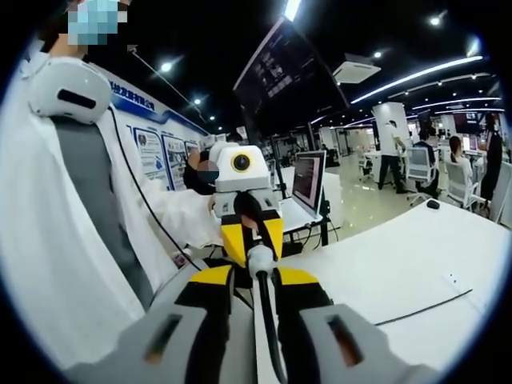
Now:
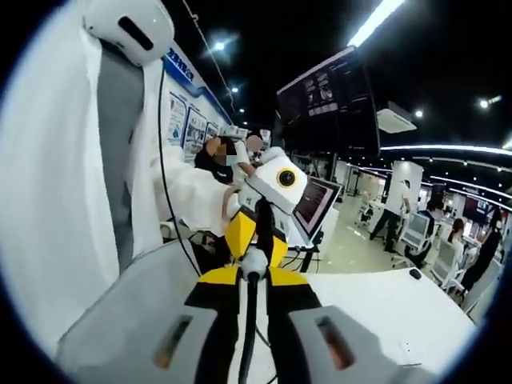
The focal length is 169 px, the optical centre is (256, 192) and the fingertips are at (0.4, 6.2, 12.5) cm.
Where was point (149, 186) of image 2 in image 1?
[144, 224]
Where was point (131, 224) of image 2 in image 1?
[139, 263]
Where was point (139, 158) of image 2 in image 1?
[125, 203]
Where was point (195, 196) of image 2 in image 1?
[186, 218]
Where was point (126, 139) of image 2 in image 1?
[108, 189]
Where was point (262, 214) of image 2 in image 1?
[246, 206]
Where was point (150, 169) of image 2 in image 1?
[140, 208]
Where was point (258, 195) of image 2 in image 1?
[233, 194]
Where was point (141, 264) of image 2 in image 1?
[163, 294]
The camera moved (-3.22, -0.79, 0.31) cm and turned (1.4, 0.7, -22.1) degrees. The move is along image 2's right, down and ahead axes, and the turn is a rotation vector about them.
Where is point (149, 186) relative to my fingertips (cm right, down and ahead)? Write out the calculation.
Same point in image 1: (144, 224)
Lens distortion: too large to triangulate
Depth ≈ 25.9 cm
Right of the camera ≈ -19.2 cm
Down from the camera ≈ -1.2 cm
From the fingertips = (right, down, depth) - fingertips = (-19.2, -1.2, 25.9) - (0.4, 6.2, 12.5) = (-19.6, -7.4, 13.4) cm
If I closed now, would that point be between the fingertips? no
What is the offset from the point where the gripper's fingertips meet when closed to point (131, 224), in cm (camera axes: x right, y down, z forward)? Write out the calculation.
Same point in image 1: (139, 263)
Lens distortion: too large to triangulate
Depth ≈ 21.1 cm
Right of the camera ≈ -19.7 cm
Down from the camera ≈ 5.1 cm
From the fingertips = (right, down, depth) - fingertips = (-19.7, 5.1, 21.1) - (0.4, 6.2, 12.5) = (-20.1, -1.1, 8.6) cm
If I closed now, would that point be between the fingertips? no
